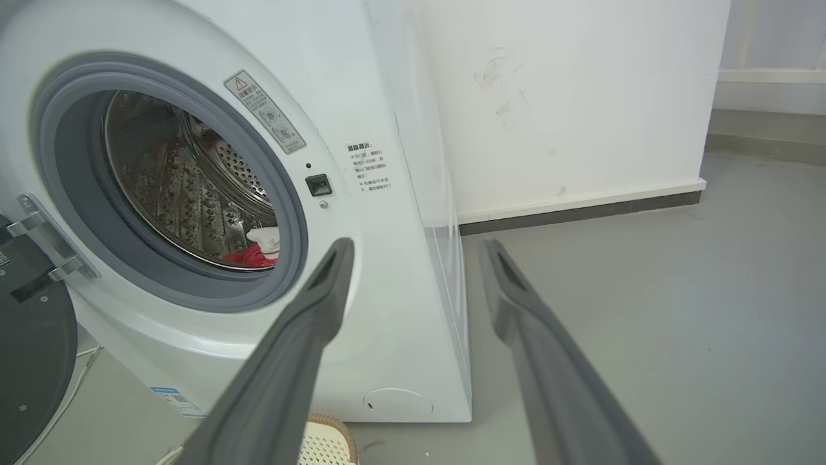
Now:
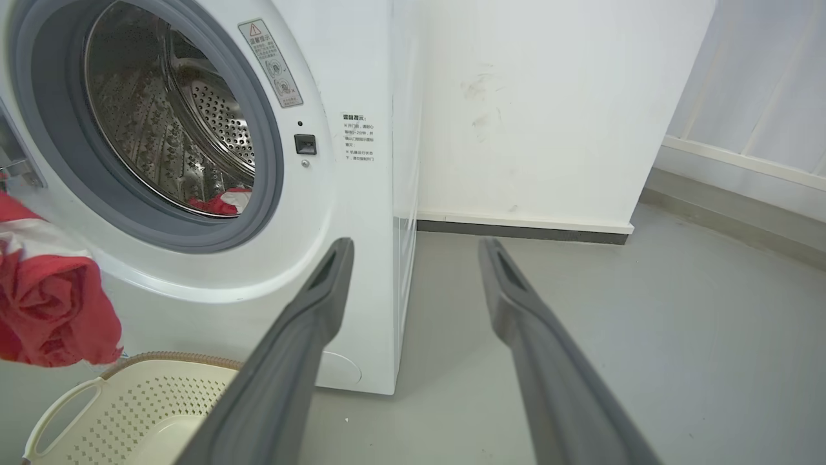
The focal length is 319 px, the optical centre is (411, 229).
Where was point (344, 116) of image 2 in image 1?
[349, 148]
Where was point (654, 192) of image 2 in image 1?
[721, 136]
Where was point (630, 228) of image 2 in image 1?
[701, 184]
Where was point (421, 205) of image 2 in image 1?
[460, 208]
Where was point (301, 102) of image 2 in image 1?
[303, 144]
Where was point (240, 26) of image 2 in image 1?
[225, 83]
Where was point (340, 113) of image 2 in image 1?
[344, 146]
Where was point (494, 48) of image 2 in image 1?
[502, 27]
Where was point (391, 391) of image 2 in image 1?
[468, 418]
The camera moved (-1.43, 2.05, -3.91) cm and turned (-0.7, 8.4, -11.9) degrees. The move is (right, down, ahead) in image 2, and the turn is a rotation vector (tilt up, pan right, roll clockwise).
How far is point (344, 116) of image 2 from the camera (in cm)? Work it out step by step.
Same point in image 1: (349, 148)
Lens distortion: small
With the camera's turn undone = (349, 148) rotated by (0.7, -8.4, 11.9) degrees = (318, 124)
Parallax in x = 318 - 344 = -26 px
Pixels from centre = 318 - 411 = -93 px
Depth = (focal length × move right - pixels from centre × move ahead) / parallax = (319 × (-1.43) - (-93) × (-3.91)) / (-26) = (-456.17 - 363.63) / (-26) = -819.8 / (-26) = 31.5 cm
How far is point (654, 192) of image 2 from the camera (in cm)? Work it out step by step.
Same point in image 1: (721, 136)
Lens distortion: too large to triangulate
Estimated depth ≈ 123.4 cm
